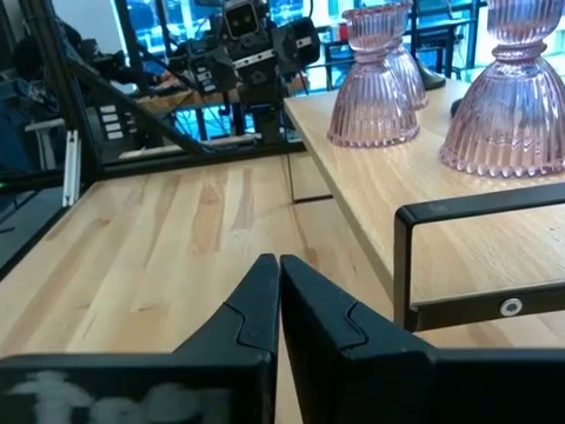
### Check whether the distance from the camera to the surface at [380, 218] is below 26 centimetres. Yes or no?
yes

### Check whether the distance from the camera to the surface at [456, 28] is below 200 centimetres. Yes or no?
no

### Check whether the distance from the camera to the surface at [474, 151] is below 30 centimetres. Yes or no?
yes

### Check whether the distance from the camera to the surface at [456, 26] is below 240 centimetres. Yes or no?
no

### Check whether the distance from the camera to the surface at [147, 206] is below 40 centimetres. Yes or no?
no

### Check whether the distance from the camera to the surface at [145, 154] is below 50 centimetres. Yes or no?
no

